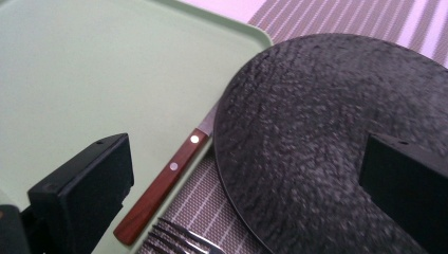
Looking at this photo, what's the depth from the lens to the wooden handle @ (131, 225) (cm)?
15.8 cm
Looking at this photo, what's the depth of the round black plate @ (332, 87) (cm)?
19.9 cm
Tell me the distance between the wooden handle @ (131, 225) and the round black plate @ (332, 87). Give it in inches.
7.6 in
